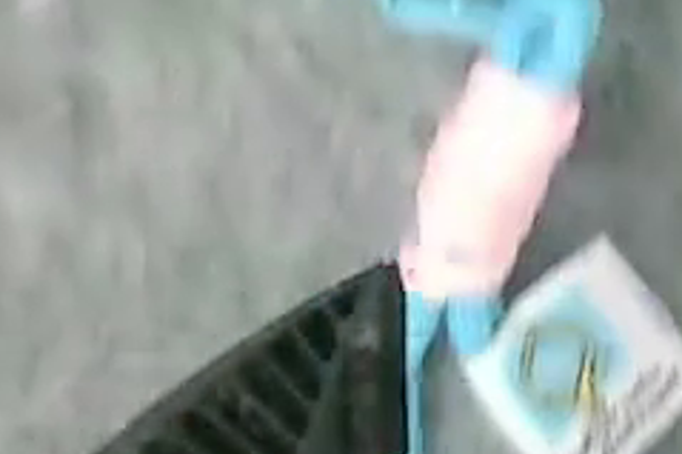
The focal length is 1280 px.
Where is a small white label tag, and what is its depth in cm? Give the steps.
Position in the image: (589, 372)
Endpoints: (510, 441), (668, 315)
Size in pixels = √((668 - 510)² + (441 - 315)²) = 202 px
Actual size ≈ 3.0 cm
Depth = focal length · actual size / size in pixels = 1280 · 3.0 / 202 = 19.0 cm
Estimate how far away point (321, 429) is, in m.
0.11
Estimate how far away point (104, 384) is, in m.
0.18
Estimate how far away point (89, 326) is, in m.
0.18
